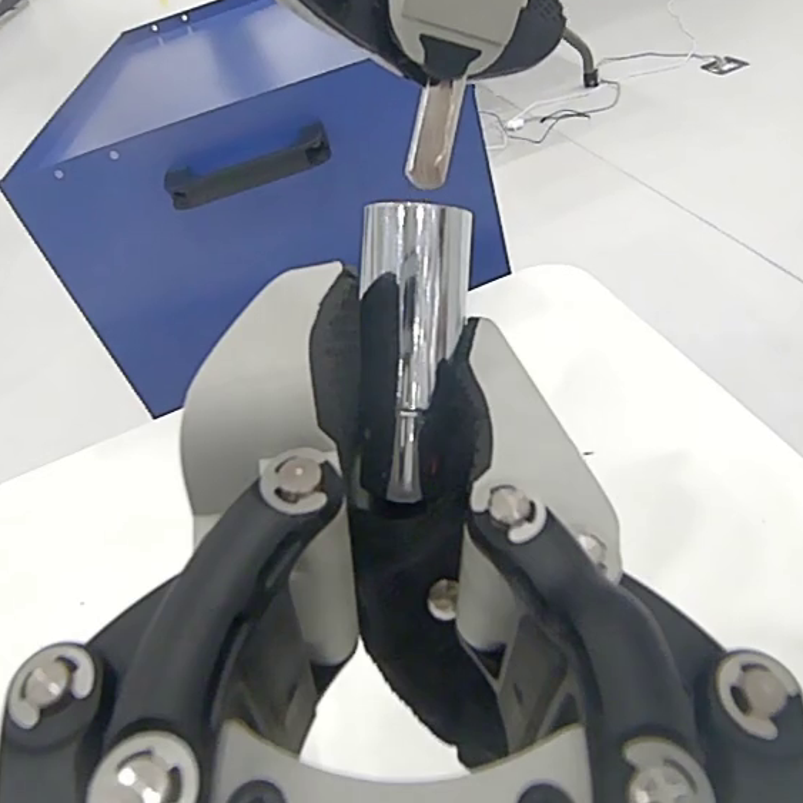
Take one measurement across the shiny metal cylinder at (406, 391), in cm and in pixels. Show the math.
True span ~ 5.3 cm
Endpoints: (399, 501), (419, 201)
Span in the image = sqrt((419 - 399)**2 + (501 - 201)**2) = 301 px
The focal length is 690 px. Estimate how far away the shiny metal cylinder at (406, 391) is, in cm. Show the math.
Depth = focal length * true span / span in the image = 690 * 5.3 / 301 = 12.1 cm
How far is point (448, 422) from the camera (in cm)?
11.7
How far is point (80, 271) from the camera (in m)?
0.616
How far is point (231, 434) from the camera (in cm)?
10.4
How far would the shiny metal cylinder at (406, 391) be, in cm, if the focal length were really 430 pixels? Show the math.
Depth = focal length * true span / span in the image = 430 * 5.3 / 301 = 7.6 cm
